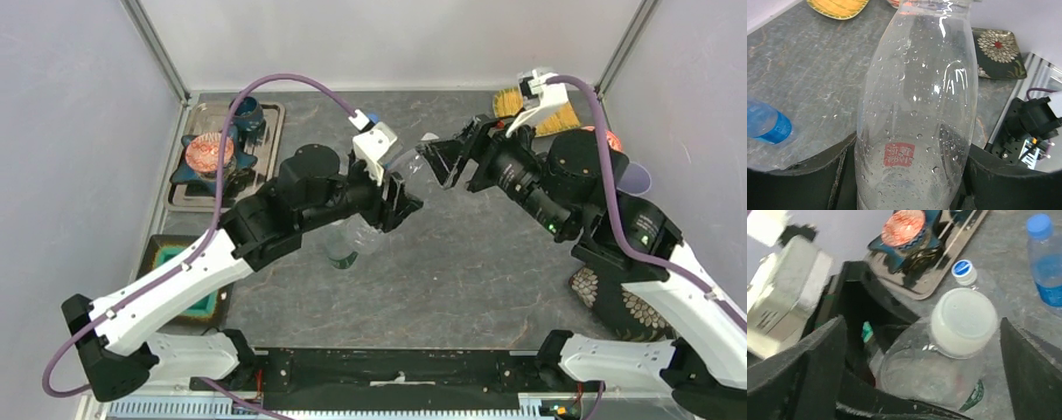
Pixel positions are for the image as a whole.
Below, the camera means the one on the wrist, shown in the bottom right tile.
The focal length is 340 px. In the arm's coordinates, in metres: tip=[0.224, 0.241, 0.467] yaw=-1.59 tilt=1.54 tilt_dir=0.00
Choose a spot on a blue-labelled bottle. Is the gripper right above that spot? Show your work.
Blue-labelled bottle: pixel (1051, 267)
Spot straight below the gripper: (959, 364)
Gap right in the image ≈ 0.057 m
Gap up in the image ≈ 0.238 m
Image right, in the arm's axes = (cos(yaw), sin(yaw)) = (cos(-1.59), sin(-1.59)) = (-0.019, -1.000)
Image up, in the arm's axes = (-sin(yaw), cos(yaw)) = (1.000, -0.019)
Move = gap right × image right + gap up × image up = 0.057 × (-0.019, -1.000) + 0.238 × (1.000, -0.019) = (0.237, -0.062) m
Target = tip + move = (0.224, 0.241) + (0.237, -0.062) = (0.461, 0.179) m
Distance to move = √(0.237² + (-0.062)²) = 0.245 m
Lined up (within 0.02 m)? 0.245 ≥ 0.02, so no
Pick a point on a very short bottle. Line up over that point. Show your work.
Very short bottle: pixel (964, 274)
Spot straight below the gripper: (959, 364)
Gap right in the image ≈ -0.054 m
Gap up in the image ≈ 0.220 m
Image right, in the arm's axes = (cos(yaw), sin(yaw)) = (cos(-1.59), sin(-1.59)) = (-0.019, -1.000)
Image up, in the arm's axes = (-sin(yaw), cos(yaw)) = (1.000, -0.019)
Move = gap right × image right + gap up × image up = -0.054 × (-0.019, -1.000) + 0.220 × (1.000, -0.019) = (0.221, 0.050) m
Target = tip + move = (0.224, 0.241) + (0.221, 0.050) = (0.445, 0.291) m
Distance to move = √(0.221² + 0.050²) = 0.227 m
Lined up to begin with (within 0.02 m)? 0.227 ≥ 0.02, so no
